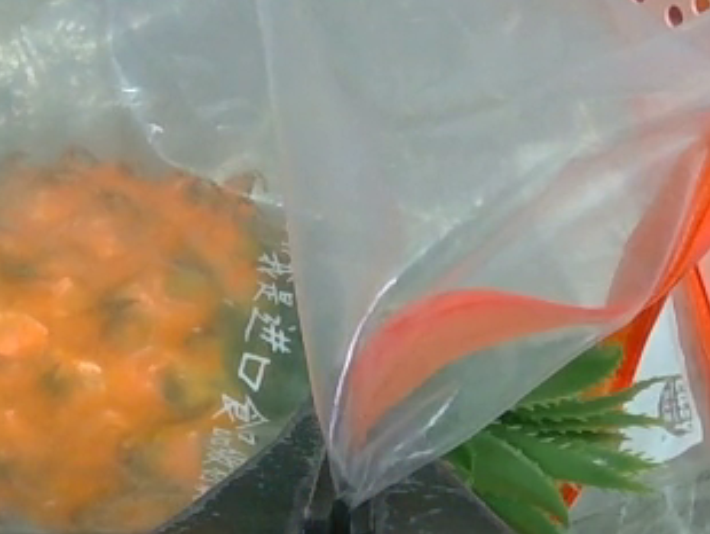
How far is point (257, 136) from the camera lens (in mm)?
302

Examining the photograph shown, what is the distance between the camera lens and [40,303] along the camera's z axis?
0.793 feet

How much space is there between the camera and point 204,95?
0.309m

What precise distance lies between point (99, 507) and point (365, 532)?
0.178m

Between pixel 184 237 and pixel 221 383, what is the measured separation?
0.155 ft

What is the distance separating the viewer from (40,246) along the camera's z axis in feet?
0.834

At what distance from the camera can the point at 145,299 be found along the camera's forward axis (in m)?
0.246

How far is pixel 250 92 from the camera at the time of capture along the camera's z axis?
0.310 m

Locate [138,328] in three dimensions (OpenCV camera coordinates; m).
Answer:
(-0.057, 0.017, 0.241)

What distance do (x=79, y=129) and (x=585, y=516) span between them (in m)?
0.241

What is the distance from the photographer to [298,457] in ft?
0.340

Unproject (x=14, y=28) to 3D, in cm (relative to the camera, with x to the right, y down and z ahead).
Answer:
(-11.4, -8.0, 30.8)

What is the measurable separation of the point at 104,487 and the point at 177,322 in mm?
48

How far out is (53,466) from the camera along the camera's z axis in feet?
0.785

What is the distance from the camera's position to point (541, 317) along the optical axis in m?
0.150

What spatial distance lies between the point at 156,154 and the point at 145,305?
7.1 centimetres

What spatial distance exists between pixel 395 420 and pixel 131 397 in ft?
0.452

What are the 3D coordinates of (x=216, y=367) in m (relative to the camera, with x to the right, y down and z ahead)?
(-0.037, 0.027, 0.241)
